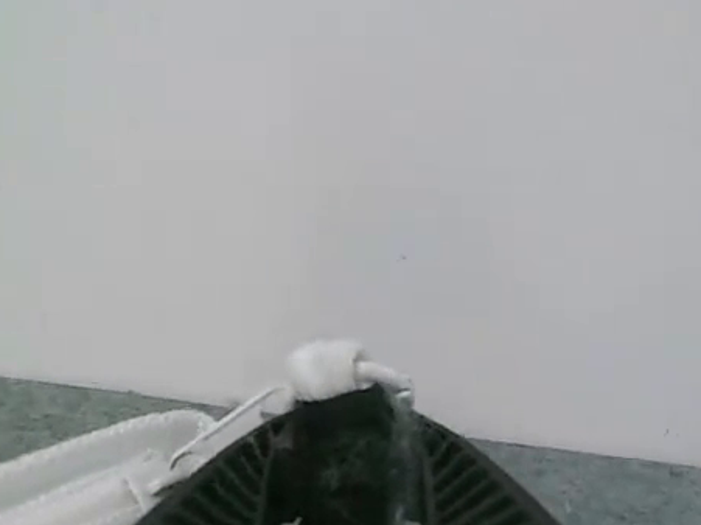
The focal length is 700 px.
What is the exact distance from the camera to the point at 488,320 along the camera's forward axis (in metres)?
0.437

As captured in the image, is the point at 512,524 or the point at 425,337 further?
the point at 425,337

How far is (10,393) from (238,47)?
0.867 feet

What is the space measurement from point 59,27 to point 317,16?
0.144 m

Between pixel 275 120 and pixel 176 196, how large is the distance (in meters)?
0.076

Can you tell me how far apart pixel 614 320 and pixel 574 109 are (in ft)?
0.430

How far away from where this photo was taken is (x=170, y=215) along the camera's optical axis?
432mm

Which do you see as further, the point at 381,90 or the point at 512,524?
the point at 381,90

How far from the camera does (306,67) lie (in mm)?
396

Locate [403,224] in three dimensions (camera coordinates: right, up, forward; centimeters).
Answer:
(3.2, 2.3, 42.4)

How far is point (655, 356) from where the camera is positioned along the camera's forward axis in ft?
1.364

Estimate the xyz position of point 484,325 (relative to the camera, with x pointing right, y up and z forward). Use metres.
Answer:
(0.085, -0.040, 0.439)

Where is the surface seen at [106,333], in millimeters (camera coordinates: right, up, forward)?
(-155, -45, 461)

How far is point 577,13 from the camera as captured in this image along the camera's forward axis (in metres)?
0.356

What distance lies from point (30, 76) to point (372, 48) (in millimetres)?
194

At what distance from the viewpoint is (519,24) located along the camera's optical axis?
1.205 ft

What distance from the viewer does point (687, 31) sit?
0.343 m

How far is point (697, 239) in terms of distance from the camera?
0.382 metres

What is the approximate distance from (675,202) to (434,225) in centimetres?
13.7

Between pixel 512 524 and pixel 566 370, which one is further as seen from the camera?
pixel 566 370

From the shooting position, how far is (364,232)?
0.429 metres
